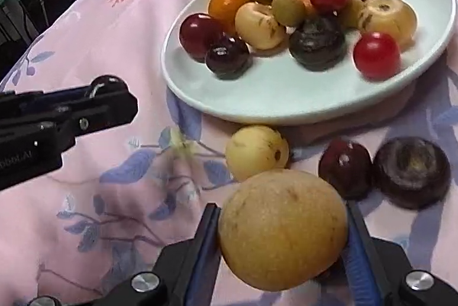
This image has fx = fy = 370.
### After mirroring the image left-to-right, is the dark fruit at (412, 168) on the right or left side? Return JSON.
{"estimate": "left"}

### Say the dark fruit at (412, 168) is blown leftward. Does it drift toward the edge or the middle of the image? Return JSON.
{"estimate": "the middle"}

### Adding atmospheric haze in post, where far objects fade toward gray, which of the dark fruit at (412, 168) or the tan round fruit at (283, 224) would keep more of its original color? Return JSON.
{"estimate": "the tan round fruit"}

